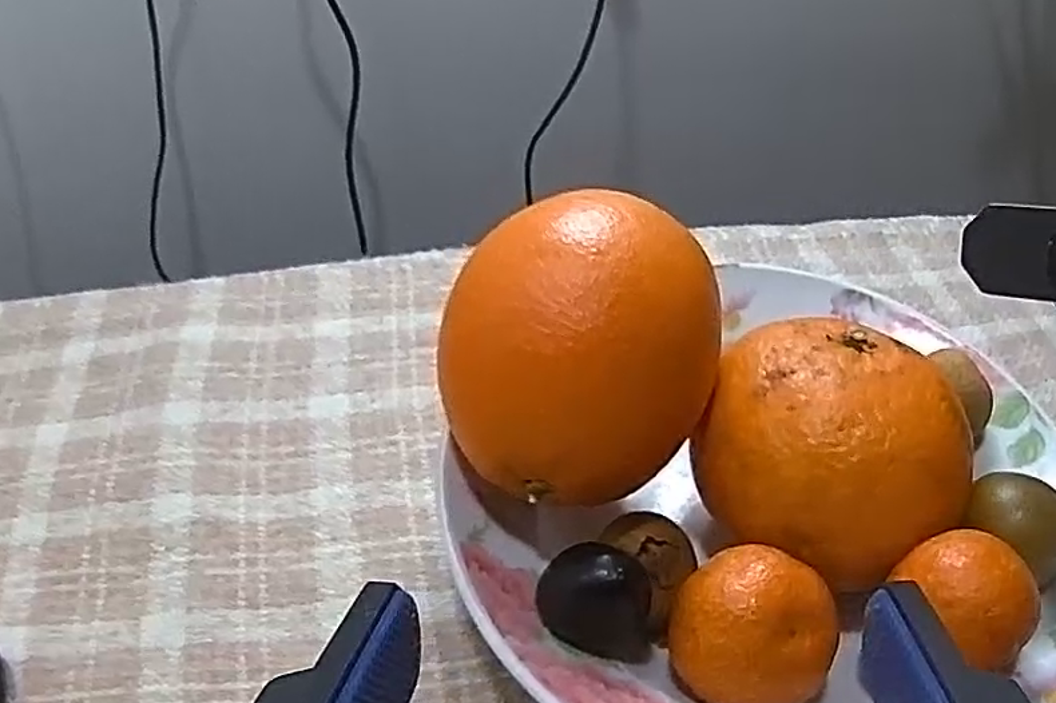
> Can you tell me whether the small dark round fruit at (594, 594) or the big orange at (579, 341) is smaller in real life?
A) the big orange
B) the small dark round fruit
B
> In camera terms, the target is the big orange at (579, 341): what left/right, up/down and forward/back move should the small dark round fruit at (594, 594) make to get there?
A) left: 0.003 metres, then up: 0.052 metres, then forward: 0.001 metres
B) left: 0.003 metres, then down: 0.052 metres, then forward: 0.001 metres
A
